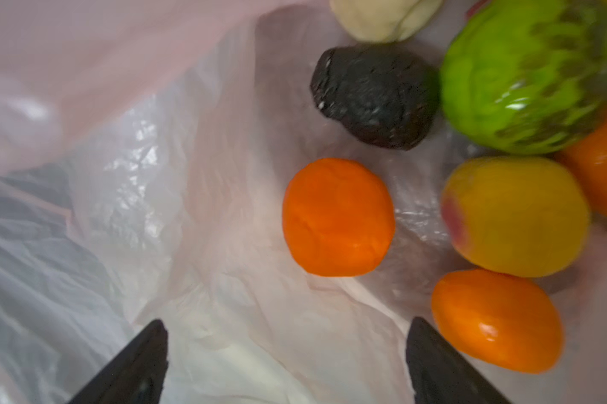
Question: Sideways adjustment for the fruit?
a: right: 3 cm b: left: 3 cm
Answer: a: right: 3 cm

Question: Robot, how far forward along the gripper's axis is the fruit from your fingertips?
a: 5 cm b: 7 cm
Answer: b: 7 cm

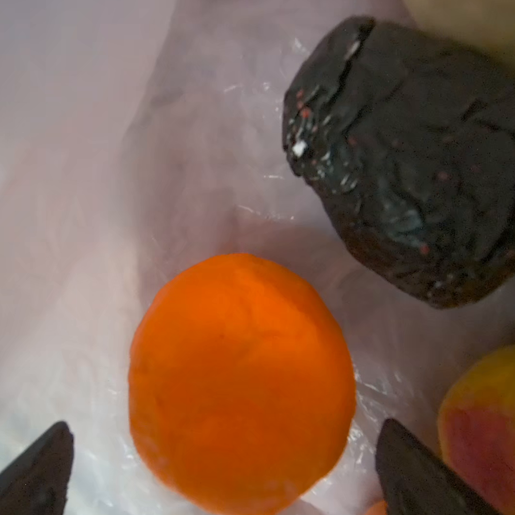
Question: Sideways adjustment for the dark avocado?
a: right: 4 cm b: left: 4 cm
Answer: a: right: 4 cm

